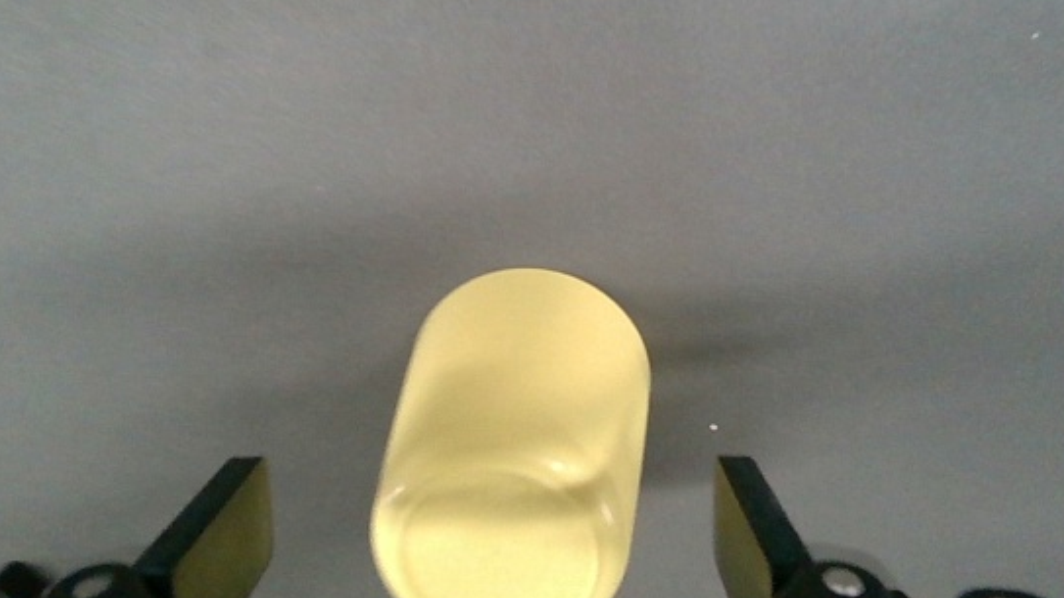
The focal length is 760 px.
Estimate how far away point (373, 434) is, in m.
0.255
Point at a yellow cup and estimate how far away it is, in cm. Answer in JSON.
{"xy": [502, 528], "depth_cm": 16.2}
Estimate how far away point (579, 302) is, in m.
0.224
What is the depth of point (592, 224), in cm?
23.3
